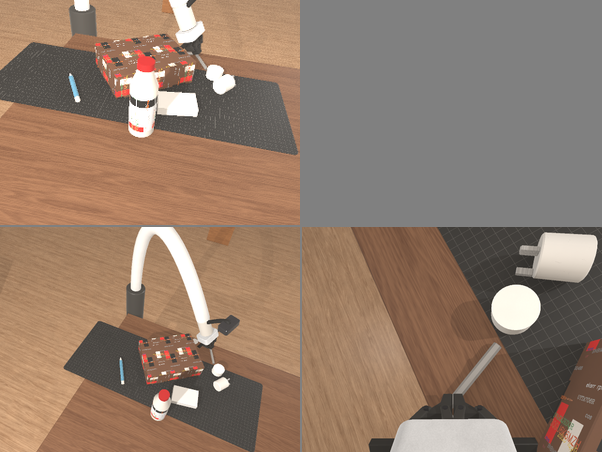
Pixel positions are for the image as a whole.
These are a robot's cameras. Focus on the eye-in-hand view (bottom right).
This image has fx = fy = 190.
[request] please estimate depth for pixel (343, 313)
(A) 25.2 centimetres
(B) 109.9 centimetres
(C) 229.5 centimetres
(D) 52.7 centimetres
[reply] B
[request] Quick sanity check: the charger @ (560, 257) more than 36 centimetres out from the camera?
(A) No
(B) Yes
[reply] A
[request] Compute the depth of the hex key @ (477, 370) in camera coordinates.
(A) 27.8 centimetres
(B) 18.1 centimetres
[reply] B
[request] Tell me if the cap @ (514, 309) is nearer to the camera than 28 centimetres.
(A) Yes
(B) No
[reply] A
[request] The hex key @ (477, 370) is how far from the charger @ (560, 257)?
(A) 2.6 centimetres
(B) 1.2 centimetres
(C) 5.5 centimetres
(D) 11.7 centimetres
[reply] D
